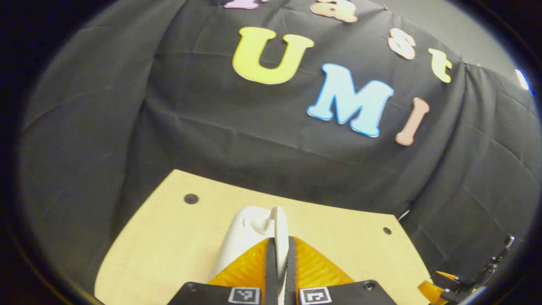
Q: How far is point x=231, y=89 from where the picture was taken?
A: 746 millimeters, roughly.
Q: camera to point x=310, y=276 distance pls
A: The camera is 77 millimeters from point x=310, y=276.
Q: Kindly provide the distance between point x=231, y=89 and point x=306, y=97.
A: The distance is about 339 millimeters.
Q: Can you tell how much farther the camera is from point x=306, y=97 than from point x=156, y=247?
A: It's 384 millimeters farther away.
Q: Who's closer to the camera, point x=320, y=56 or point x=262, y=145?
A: Point x=320, y=56 is the nearer one.
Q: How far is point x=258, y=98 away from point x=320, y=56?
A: Just about 364 millimeters.
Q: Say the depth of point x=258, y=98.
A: The depth is 761 millimeters.
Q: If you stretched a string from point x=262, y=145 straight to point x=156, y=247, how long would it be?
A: It comes to 680 millimeters.
